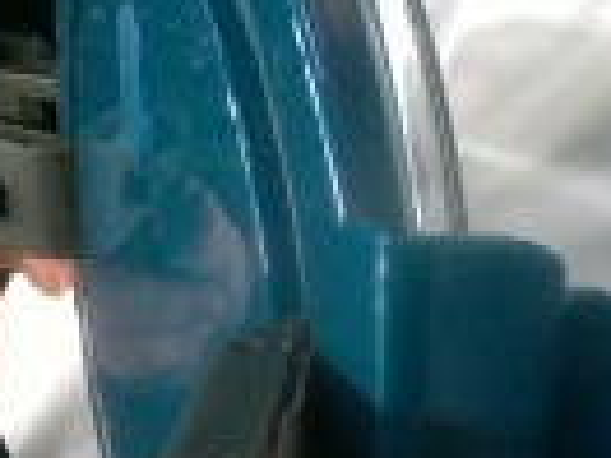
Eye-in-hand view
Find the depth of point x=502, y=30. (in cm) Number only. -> 26.6
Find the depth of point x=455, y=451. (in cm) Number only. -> 8.6
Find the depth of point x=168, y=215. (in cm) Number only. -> 17.4
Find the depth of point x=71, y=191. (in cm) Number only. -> 21.1
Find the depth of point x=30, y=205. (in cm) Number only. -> 20.9
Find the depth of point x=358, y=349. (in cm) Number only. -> 8.7
